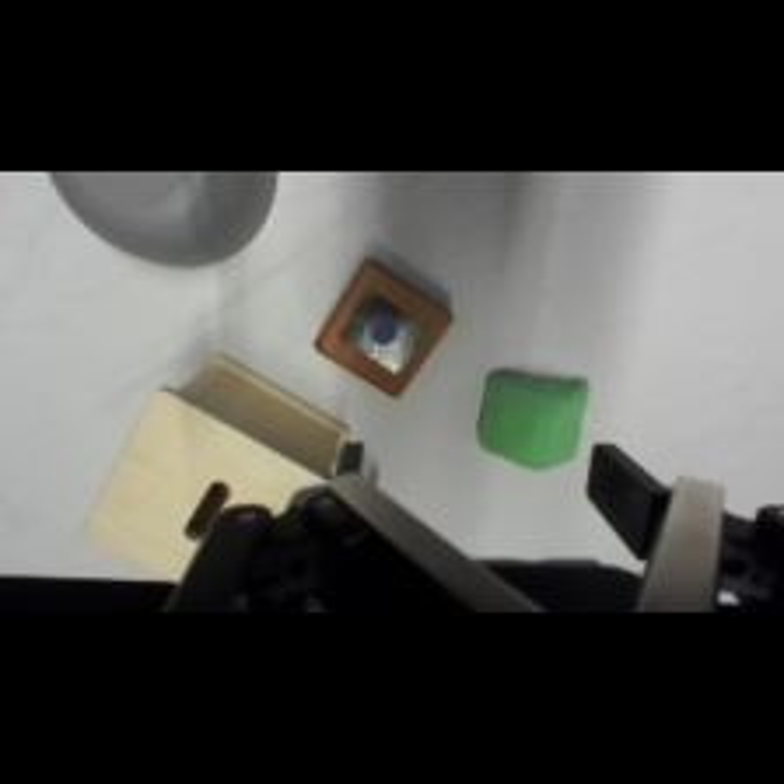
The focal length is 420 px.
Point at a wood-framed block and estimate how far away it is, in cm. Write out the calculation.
Location: (383, 330)
Edges: (339, 301), (426, 359)
Size in pixels = sqrt((426 - 339)**2 + (359 - 301)**2) = 105 px
Real size ~ 8.9 cm
Distance = focal length * real size / size in pixels = 420 * 8.9 / 105 = 35.6 cm
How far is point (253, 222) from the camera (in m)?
0.356
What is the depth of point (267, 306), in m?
0.391
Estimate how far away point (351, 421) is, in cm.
42.9
